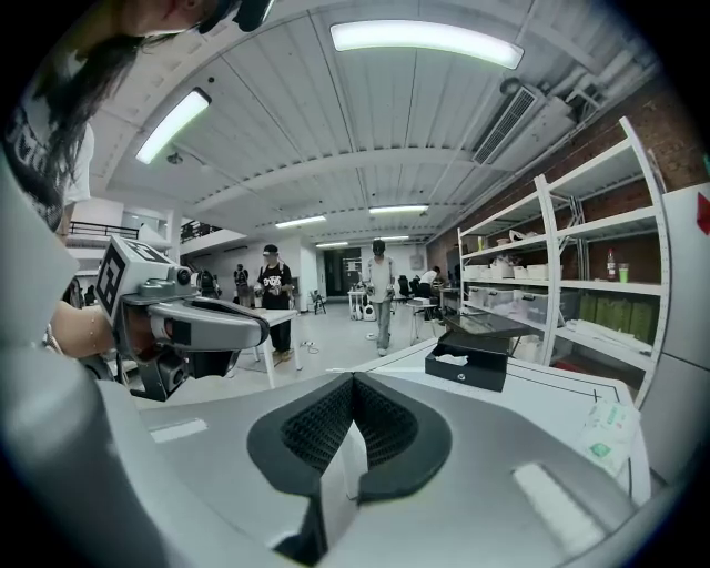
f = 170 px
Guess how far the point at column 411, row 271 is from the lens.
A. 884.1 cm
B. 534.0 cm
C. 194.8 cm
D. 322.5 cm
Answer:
B.
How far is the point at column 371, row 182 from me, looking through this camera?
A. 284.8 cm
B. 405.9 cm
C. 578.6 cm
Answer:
A.
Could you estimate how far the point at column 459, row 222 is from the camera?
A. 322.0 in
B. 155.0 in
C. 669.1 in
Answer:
B.
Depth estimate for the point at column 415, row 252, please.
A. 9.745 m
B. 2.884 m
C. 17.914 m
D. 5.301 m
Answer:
D.
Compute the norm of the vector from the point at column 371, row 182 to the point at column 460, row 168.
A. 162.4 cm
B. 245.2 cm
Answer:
A.
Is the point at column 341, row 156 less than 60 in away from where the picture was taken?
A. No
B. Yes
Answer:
A.
